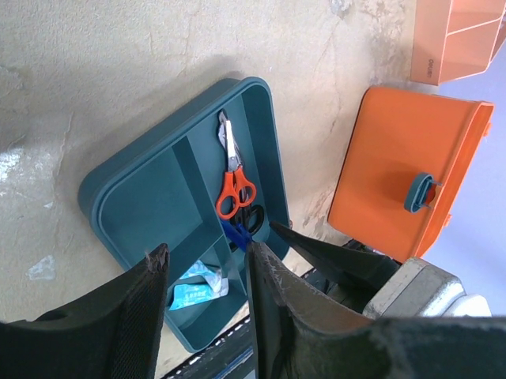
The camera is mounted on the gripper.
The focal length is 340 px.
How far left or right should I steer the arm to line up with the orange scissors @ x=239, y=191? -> To line the gripper up with the orange scissors @ x=239, y=191, it needs to move 1.5 cm to the right.
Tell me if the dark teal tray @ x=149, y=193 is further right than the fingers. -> No.
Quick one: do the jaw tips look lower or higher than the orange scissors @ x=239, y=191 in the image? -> The jaw tips are lower in the image.
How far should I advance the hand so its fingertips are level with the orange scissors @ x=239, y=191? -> Counting only the direction the gripper points, the orange scissors @ x=239, y=191 is ahead of the jaw tips by 12.6 cm.
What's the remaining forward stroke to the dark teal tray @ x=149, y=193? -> Along the gripper's pointing direction, the dark teal tray @ x=149, y=193 lies ahead of the fingertips by 7.8 cm.
